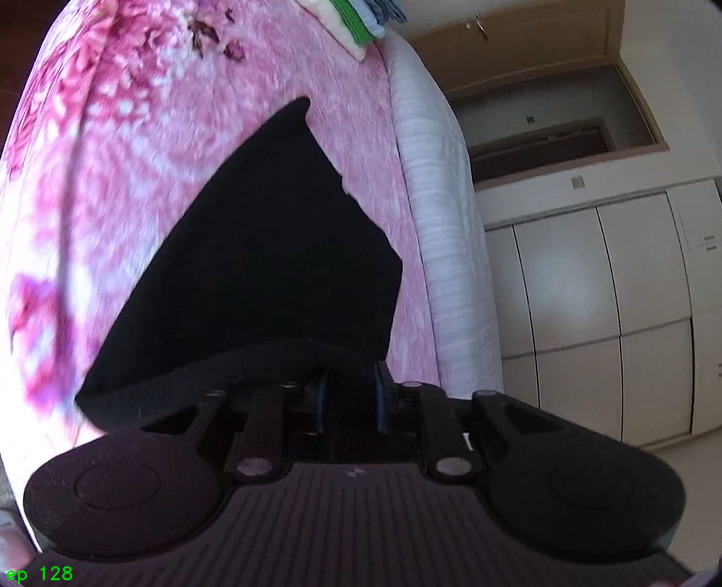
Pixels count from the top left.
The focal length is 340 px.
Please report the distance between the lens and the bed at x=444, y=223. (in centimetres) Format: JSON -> {"result_cm": 84.9}
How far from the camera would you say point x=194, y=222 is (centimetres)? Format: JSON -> {"result_cm": 26.5}
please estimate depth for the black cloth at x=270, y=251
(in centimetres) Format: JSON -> {"result_cm": 35.4}
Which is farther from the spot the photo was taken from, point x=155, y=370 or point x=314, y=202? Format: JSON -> {"result": "point x=314, y=202"}
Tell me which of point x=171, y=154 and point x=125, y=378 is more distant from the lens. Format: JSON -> {"result": "point x=171, y=154"}
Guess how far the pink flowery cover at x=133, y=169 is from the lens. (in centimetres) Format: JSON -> {"result_cm": 21.8}
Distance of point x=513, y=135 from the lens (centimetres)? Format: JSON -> {"result_cm": 278.0}
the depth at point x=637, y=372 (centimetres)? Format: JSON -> {"result_cm": 161.3}
